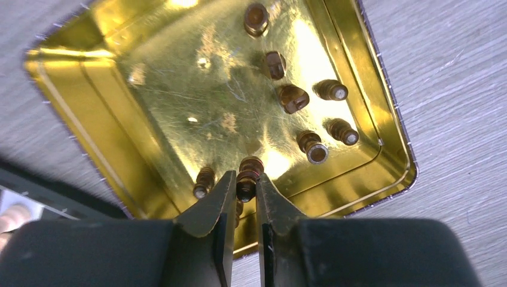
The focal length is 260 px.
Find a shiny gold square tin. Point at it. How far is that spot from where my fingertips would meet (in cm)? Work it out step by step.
Where the fingertips would meet: at (245, 178), depth ≈ 14.9 cm
Shiny gold square tin: at (143, 69), depth ≈ 18.3 cm
Forward = object depth − fingertip depth = 18.3 − 14.9 = 3.4 cm
Right of the fingertips ≈ -7.3 cm
Down from the fingertips ≈ -7.3 cm
Distance = √(forward² + right² + down²) = √(3.4² + (-7.3)² + (-7.3)²) = 10.9 cm
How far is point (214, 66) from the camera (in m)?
0.181
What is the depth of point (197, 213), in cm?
8.5
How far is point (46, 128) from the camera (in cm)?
20.3
